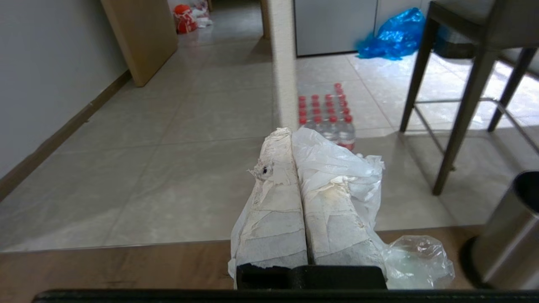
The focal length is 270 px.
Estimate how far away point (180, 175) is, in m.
1.23
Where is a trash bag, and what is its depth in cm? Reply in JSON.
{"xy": [393, 44], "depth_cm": 210.7}
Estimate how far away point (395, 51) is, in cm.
211.3
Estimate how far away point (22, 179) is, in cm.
130.5
